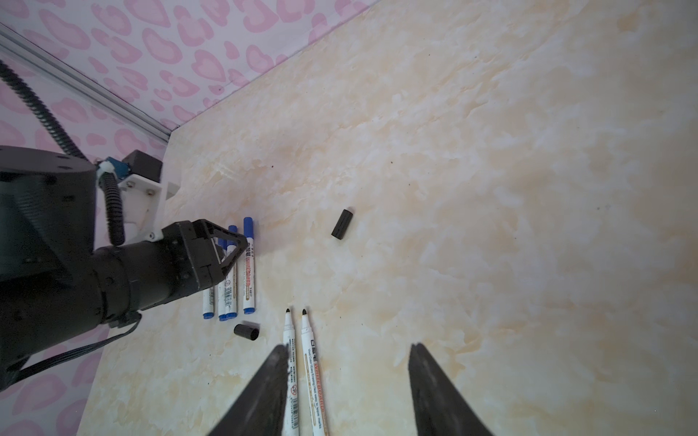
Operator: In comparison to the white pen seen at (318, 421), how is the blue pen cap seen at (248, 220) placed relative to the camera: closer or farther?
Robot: farther
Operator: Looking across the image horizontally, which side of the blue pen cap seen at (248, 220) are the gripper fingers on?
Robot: right
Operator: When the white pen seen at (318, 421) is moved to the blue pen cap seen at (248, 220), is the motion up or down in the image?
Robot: up
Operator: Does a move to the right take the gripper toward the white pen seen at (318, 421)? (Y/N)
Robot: N
